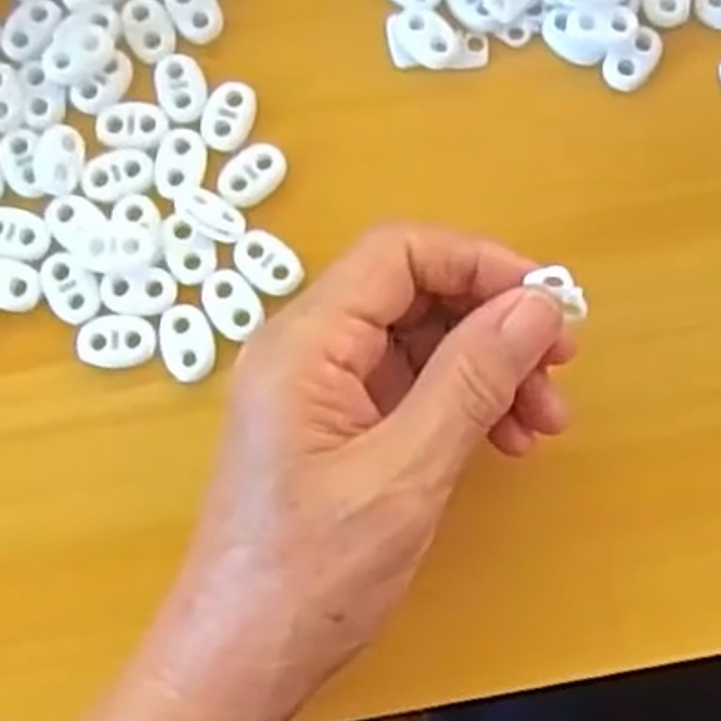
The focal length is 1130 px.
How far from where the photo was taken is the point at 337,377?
10.79 inches

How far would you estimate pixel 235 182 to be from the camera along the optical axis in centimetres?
34.5

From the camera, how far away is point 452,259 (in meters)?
0.283

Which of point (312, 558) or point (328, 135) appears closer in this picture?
point (312, 558)

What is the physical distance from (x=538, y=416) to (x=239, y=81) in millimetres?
142

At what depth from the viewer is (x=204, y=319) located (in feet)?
1.119

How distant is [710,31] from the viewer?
0.350m

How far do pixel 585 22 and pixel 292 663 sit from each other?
20.7cm

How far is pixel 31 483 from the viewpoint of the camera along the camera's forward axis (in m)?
0.325

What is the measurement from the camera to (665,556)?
342 mm

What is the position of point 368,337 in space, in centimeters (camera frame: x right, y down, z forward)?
(0.2, -0.6, 28.1)

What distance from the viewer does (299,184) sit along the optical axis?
1.142 ft

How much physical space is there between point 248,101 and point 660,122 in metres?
0.131

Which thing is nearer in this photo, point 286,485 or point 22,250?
point 286,485

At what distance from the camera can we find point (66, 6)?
355 millimetres

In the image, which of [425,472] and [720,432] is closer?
[425,472]

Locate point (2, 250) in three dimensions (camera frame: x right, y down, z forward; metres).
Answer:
(-0.108, -0.033, 0.344)

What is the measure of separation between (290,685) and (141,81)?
0.187 meters

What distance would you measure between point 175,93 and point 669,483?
0.194 meters

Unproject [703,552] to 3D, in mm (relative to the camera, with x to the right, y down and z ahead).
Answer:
(103, 57, 340)

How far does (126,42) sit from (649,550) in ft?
0.737
